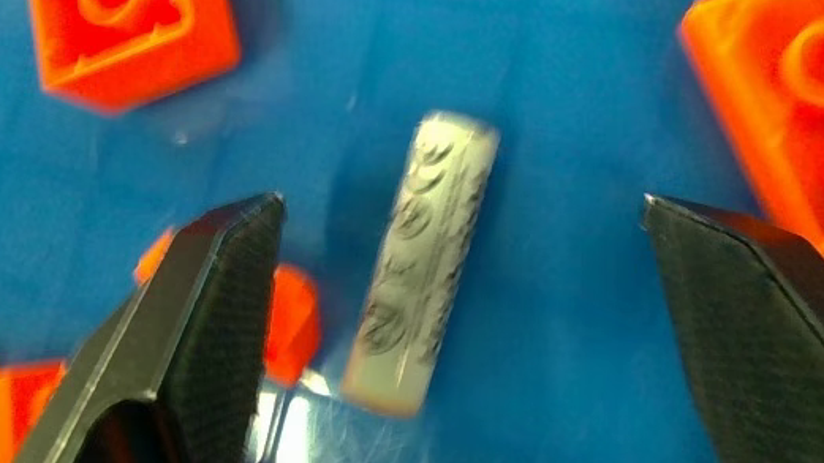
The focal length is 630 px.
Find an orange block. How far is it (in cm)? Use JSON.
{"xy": [133, 22], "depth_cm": 12.1}
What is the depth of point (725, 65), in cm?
9.7
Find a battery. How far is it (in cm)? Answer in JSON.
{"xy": [418, 267], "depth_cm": 10.7}
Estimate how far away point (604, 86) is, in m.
0.11
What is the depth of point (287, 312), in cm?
11.1
